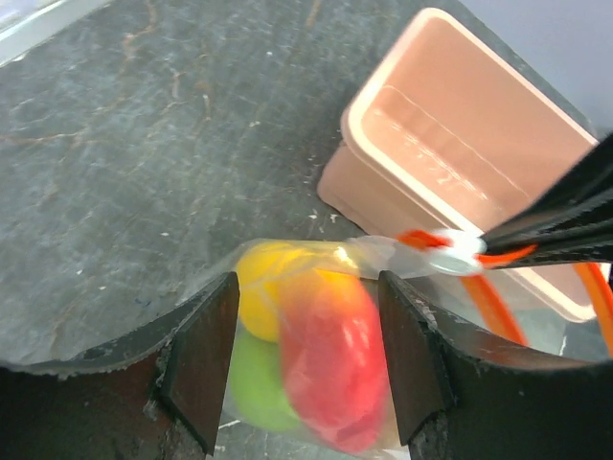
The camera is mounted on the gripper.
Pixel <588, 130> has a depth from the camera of 0.69 metres.
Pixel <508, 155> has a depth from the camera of 0.48 metres.
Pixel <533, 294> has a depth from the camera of 0.32 metres.
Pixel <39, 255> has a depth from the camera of 0.32 metres.
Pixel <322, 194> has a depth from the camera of 0.42 metres.
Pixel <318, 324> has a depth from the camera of 0.20 metres.
